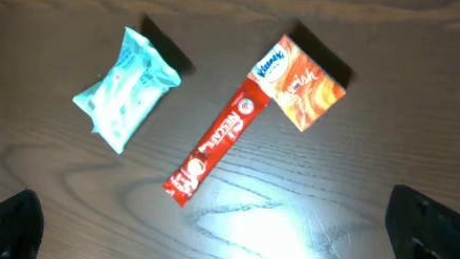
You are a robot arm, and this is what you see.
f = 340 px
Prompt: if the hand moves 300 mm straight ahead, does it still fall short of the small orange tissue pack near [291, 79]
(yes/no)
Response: no

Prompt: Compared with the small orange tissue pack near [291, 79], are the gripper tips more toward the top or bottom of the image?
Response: bottom

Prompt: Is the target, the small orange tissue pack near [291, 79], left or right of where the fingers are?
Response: right

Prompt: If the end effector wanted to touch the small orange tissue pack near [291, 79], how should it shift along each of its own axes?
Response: right 71 mm, then down 39 mm, then forward 202 mm

